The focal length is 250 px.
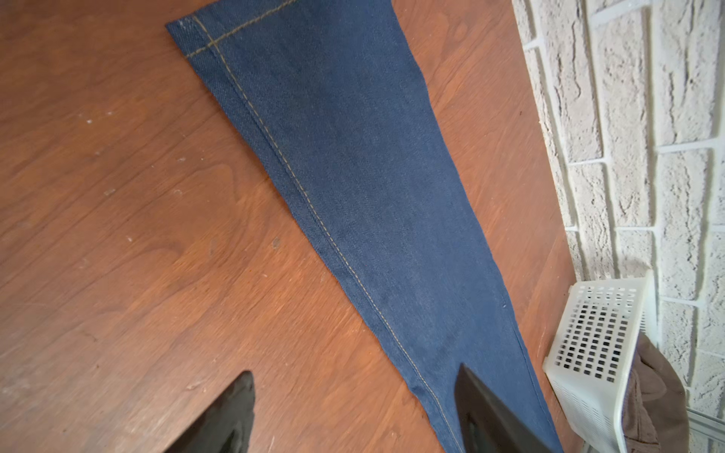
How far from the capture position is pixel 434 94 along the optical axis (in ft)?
0.802

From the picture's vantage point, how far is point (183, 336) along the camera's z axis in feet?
0.464

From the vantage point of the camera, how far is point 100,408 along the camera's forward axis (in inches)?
4.87

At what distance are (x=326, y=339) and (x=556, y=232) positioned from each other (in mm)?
471

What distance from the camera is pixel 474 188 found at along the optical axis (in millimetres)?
297

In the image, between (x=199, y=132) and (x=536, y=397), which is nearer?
(x=199, y=132)

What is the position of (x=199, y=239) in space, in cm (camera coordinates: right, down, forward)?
(-8.8, 0.2, 14.2)

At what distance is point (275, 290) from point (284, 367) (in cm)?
5.3

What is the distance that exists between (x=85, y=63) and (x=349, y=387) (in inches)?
9.55

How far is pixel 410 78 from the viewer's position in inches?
8.65

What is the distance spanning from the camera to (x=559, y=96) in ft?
1.153

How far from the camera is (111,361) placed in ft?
0.410

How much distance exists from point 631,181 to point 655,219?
0.257 ft

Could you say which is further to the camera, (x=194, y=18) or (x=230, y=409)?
(x=194, y=18)

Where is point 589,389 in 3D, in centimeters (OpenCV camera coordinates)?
(36.2, 22.1, 39.1)

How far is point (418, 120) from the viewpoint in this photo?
230mm

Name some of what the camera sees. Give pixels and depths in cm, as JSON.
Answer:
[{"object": "white perforated basket", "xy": [596, 333], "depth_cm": 43.1}]
